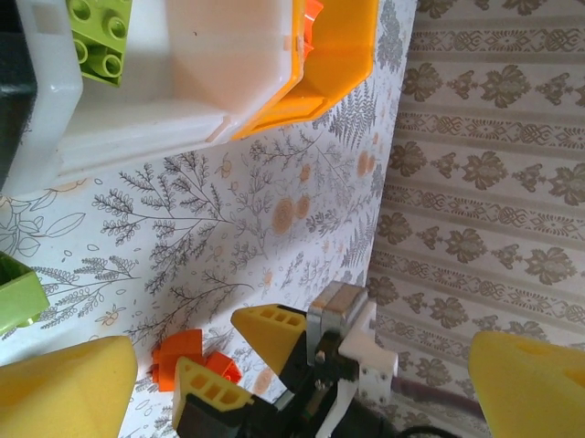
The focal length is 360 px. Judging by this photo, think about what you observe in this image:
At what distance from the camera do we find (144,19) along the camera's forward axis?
0.19 m

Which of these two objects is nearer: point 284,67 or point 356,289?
point 284,67

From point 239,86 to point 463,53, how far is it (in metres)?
0.57

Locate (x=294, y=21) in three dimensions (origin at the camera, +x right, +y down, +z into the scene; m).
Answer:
(0.000, -0.097, 0.173)

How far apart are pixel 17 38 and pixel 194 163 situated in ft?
0.53

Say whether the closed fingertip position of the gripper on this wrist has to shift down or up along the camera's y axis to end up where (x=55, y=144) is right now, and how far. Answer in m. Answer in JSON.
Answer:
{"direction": "up", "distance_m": 0.058}

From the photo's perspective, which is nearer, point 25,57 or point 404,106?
point 25,57

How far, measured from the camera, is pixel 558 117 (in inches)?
21.97

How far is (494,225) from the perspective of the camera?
0.63 m

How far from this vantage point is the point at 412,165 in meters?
0.68

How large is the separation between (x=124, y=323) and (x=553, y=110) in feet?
2.17

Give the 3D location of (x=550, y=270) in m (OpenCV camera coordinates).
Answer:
(0.434, 0.087, 0.600)

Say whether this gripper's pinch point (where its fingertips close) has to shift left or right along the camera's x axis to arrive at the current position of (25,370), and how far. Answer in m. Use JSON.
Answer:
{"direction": "left", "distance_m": 0.057}

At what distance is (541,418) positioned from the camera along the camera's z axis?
0.226ft

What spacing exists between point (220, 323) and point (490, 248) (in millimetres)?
532

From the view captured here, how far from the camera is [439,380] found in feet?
2.42

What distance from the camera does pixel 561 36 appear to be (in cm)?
53.9

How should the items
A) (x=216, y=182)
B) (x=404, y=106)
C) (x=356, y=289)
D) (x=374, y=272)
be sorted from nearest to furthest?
(x=356, y=289), (x=216, y=182), (x=404, y=106), (x=374, y=272)

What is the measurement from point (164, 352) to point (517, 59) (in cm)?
65.8

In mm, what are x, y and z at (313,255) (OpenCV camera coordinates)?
(24, 47, 460)

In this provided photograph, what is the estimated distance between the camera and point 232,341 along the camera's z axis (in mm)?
339

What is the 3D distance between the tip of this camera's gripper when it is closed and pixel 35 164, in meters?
0.11

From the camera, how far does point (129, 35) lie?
0.602ft

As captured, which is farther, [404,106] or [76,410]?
[404,106]

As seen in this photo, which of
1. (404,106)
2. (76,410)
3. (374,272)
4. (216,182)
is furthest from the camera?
(374,272)

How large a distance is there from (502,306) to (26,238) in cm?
71.5

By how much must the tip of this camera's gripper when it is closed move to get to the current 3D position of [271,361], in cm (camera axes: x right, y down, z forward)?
(-2.2, 8.1, 19.4)
